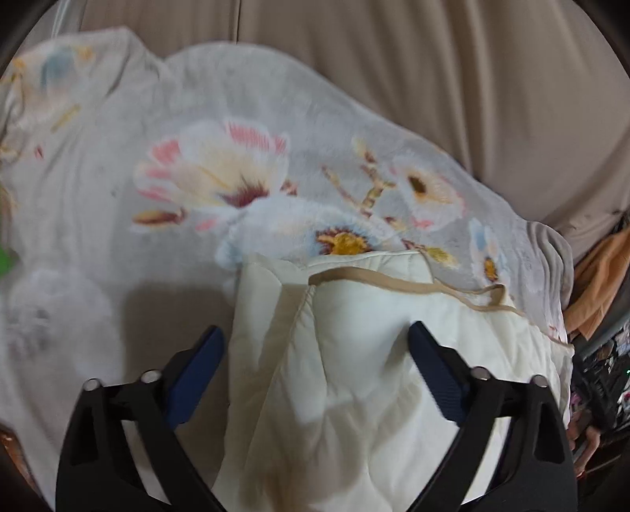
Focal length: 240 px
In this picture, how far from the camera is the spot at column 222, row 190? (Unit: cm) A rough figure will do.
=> approx. 24 cm
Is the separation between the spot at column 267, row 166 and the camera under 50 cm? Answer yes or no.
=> yes
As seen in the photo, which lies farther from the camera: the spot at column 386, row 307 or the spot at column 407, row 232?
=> the spot at column 407, row 232
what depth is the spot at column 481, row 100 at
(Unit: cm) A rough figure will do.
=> approx. 31 cm
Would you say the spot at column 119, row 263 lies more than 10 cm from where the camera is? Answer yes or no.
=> yes
